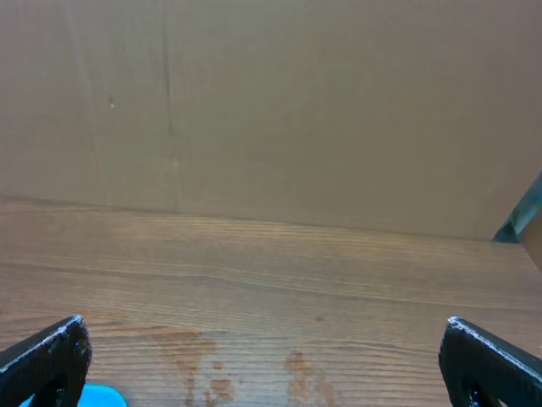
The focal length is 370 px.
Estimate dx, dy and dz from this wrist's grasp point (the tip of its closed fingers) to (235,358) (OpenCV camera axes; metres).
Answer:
(-0.051, 0.196, 0.446)

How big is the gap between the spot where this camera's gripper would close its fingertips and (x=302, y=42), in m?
0.529

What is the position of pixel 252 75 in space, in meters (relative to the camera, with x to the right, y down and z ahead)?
(-0.030, -0.203, 0.578)

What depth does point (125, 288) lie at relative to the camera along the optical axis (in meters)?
0.614

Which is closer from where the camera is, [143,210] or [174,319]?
[174,319]

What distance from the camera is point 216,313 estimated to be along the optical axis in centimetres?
59.4

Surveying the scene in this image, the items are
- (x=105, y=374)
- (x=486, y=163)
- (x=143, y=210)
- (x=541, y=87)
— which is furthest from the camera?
(x=143, y=210)

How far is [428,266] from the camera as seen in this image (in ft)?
2.341

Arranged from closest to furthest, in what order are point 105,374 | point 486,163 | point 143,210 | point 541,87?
point 105,374 → point 541,87 → point 486,163 → point 143,210

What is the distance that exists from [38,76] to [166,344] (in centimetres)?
48.0

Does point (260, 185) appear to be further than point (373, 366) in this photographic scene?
Yes

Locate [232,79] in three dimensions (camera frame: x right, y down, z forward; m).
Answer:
(-0.062, -0.198, 0.584)

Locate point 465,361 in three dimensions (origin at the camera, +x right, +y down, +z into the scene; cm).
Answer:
(4.5, 3.6, 8.5)

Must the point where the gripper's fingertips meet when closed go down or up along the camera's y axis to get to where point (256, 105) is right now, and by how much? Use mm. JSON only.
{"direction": "up", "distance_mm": 197}

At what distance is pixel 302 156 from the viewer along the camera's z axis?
2.195 ft

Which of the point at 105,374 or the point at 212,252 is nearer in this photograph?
the point at 105,374

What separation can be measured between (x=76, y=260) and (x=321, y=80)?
1.729 feet

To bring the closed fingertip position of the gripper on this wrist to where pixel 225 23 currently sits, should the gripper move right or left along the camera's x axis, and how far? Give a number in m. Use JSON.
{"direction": "left", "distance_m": 0.065}

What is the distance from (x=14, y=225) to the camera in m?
0.697

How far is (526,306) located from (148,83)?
765mm

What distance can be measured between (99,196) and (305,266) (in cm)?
44.1

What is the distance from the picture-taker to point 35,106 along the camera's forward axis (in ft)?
2.050

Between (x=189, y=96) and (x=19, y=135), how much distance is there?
338mm

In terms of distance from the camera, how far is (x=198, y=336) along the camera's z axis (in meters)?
0.562

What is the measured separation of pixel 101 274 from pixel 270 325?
30.7cm

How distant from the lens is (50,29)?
54.4cm

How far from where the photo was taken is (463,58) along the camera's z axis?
1.803 ft
